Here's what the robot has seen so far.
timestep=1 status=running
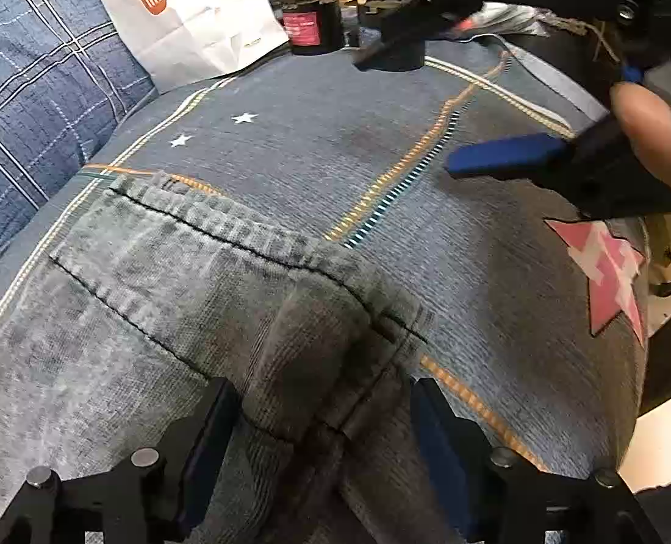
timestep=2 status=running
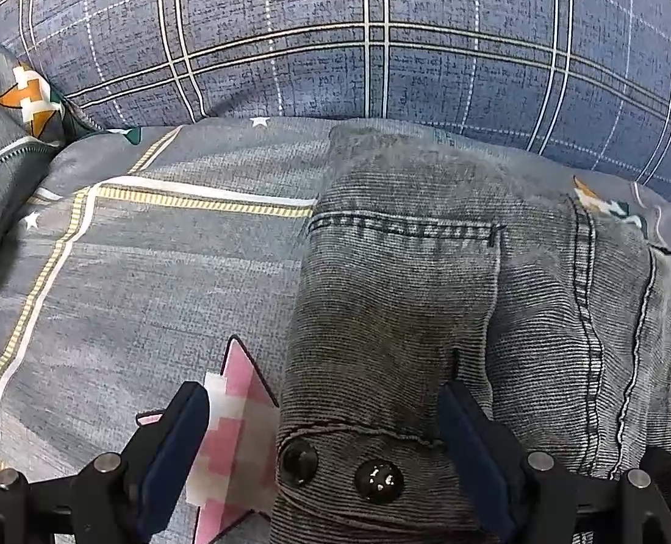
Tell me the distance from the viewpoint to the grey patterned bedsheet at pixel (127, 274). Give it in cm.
19.3 cm
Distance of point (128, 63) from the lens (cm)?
25.0 cm
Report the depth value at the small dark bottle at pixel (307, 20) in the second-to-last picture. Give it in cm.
31.6 cm
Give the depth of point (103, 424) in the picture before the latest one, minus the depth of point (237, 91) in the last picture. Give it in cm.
-15.5 cm
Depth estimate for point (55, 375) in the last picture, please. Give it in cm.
15.4 cm
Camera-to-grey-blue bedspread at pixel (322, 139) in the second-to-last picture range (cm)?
23.8 cm
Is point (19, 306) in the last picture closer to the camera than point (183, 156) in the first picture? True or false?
True
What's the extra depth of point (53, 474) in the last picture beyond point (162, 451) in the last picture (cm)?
5.1 cm
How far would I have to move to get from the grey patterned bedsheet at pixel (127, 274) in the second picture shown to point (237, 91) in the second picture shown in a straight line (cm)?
18.0 cm
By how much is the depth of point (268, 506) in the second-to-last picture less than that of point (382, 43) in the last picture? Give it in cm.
13.9 cm
